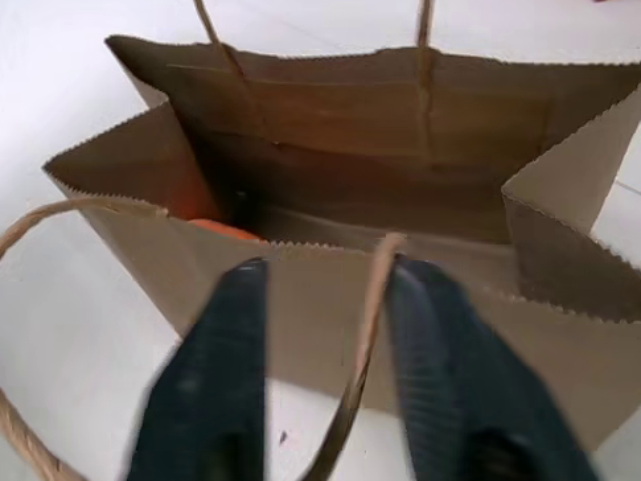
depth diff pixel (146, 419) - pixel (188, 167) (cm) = -21.1
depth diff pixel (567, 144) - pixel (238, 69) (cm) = -7.5
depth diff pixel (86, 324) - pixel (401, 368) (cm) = 22.4
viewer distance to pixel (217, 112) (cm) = 26.2
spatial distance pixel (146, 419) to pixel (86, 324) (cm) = 27.7
